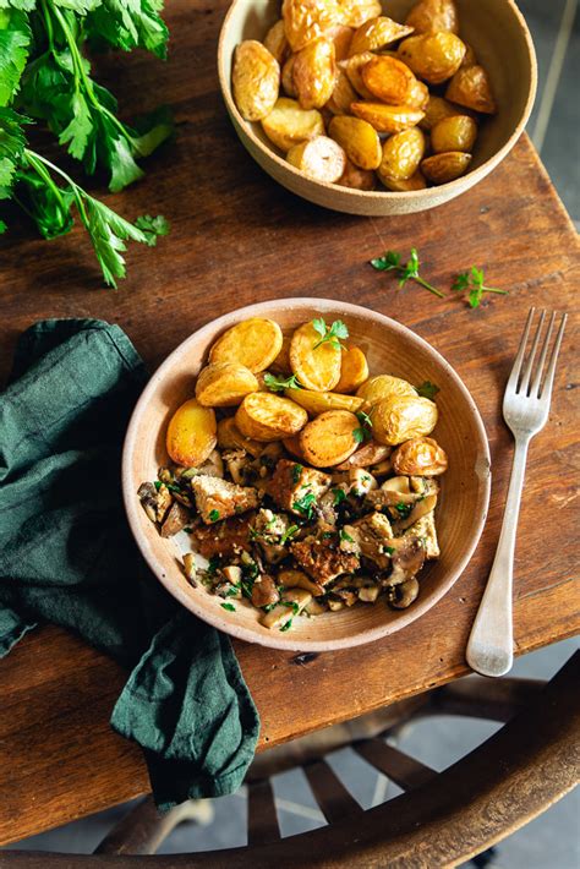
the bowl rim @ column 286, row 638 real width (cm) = 18.6
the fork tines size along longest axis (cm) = 5.1
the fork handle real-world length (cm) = 12.8
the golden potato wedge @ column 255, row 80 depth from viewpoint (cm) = 70.4
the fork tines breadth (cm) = 2.3
